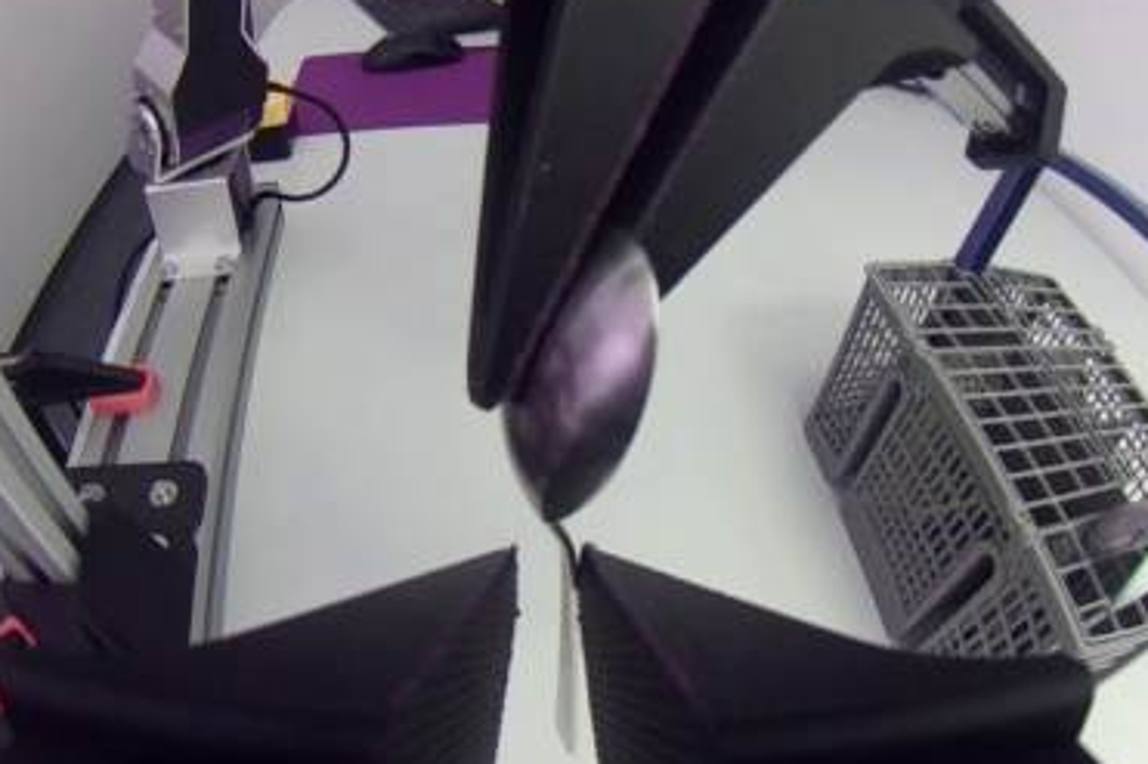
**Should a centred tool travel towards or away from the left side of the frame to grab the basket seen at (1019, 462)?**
away from

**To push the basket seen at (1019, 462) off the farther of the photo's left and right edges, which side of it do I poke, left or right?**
right

